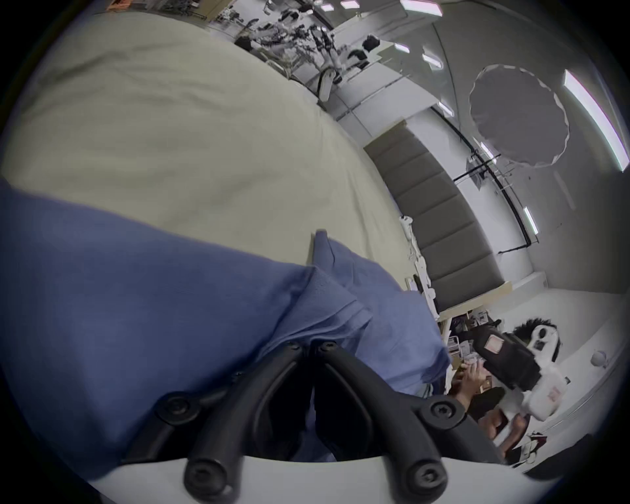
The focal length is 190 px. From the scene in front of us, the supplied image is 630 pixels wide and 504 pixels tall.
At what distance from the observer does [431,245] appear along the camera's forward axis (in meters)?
0.788

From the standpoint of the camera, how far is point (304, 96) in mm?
555

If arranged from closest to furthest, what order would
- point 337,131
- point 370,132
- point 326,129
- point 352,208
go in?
point 352,208
point 326,129
point 337,131
point 370,132

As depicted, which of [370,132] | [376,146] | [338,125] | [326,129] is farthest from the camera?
[370,132]

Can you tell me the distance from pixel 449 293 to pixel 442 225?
0.325 meters

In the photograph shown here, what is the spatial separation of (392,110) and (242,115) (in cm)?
308.3

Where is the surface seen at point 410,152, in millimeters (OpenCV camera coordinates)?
(550, -582, 883)

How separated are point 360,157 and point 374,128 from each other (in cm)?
231.1

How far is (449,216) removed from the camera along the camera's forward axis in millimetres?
741

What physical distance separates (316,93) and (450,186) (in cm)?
226.0

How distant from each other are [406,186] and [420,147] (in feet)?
0.894

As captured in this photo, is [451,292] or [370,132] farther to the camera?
[370,132]

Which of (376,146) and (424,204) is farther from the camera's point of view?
(376,146)

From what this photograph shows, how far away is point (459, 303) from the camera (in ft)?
2.182

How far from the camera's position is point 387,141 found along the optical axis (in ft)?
3.252

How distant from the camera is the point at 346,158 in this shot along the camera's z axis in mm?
488

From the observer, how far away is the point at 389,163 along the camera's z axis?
96.5cm

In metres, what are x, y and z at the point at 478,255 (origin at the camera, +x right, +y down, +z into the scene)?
(0.736, 0.010, 0.631)

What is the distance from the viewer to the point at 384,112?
2235 mm

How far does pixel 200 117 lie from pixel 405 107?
3.130m

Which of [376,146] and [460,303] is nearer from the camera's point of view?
[460,303]

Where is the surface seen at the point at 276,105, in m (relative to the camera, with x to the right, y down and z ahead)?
(-0.072, -0.270, 0.266)

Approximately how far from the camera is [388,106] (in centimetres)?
219.8
